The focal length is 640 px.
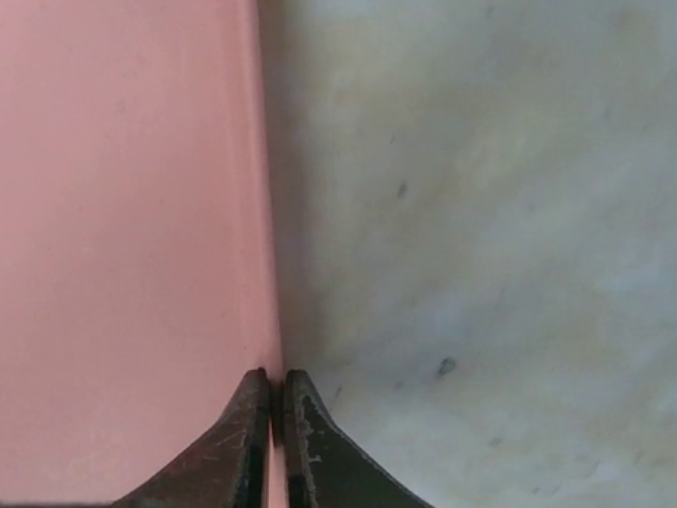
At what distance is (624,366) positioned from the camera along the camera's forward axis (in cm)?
14.5

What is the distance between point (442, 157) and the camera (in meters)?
0.128

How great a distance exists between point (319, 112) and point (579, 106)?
0.049 meters

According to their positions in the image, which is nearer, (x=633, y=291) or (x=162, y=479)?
(x=162, y=479)

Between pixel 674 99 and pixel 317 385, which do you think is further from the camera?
pixel 317 385

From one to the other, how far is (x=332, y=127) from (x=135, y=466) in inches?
4.20

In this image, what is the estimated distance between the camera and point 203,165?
13.1 cm

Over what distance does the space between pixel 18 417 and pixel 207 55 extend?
0.357ft

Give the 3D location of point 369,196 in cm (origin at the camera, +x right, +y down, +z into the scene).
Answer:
(0.6, -1.2, 13.2)

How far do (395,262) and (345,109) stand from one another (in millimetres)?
34

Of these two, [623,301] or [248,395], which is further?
[623,301]

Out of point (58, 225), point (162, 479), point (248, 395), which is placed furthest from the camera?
point (58, 225)

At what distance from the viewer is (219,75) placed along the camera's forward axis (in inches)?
4.87

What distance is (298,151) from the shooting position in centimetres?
12.9

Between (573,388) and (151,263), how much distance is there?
10.1 centimetres

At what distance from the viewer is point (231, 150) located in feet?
0.425

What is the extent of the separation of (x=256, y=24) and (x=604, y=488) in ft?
0.451

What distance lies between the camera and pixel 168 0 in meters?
0.118

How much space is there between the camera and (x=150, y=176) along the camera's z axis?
133mm

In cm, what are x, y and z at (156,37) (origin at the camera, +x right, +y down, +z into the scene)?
(-3.5, -4.1, 12.1)

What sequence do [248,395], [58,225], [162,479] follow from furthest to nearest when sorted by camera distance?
[58,225], [248,395], [162,479]

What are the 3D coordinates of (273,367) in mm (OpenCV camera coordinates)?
(-16, 27, 150)

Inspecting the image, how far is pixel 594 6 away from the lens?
0.384ft
